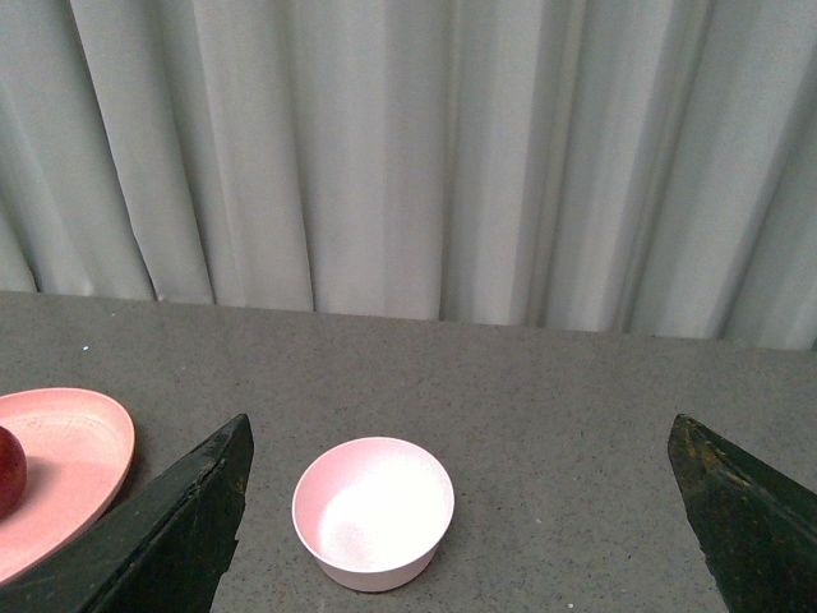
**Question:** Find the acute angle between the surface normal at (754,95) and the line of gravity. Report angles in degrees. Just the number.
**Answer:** 87

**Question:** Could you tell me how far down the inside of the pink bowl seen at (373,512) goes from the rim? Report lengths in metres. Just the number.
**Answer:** 0.043

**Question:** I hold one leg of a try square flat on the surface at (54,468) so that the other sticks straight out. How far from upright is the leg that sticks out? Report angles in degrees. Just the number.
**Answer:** 0

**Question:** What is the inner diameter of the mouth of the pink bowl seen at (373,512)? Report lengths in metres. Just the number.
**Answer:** 0.119

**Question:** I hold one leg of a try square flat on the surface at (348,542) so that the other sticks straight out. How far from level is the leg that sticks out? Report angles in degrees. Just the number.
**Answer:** 86

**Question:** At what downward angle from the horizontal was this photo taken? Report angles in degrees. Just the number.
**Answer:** 31

